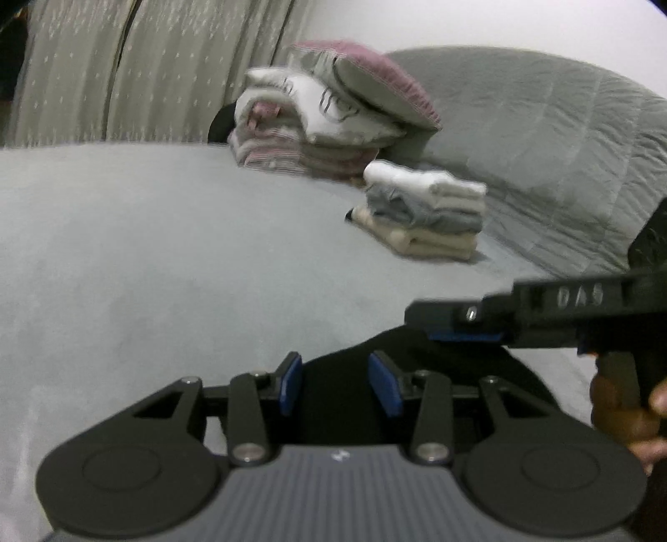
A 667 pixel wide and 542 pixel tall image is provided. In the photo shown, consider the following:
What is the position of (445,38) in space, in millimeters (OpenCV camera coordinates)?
(457, -1086, 973)

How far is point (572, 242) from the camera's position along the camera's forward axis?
1.845ft

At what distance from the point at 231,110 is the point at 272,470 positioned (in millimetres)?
2063

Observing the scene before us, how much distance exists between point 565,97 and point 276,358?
0.946 meters

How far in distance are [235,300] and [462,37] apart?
137.0 cm

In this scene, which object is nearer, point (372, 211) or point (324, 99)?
point (372, 211)

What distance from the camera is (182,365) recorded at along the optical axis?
183 mm

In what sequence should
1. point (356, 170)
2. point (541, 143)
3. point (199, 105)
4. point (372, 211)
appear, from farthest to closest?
point (199, 105)
point (356, 170)
point (541, 143)
point (372, 211)

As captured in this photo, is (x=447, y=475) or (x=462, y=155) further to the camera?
(x=462, y=155)

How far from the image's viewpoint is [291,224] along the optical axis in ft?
1.609

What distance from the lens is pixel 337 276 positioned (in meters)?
0.362

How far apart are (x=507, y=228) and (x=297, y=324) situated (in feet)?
2.150

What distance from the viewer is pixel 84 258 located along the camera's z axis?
9.66 inches

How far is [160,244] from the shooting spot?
0.321 m

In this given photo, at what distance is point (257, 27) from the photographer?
1.727m

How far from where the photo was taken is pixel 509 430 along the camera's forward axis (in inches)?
2.40

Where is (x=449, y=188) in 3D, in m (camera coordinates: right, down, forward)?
(0.181, -0.162, 0.477)

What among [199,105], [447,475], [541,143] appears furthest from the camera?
[199,105]

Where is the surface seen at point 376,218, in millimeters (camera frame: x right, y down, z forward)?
(59, -114, 516)

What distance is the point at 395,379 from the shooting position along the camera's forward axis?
107mm

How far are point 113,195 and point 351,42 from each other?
0.869m

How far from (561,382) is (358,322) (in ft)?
0.753
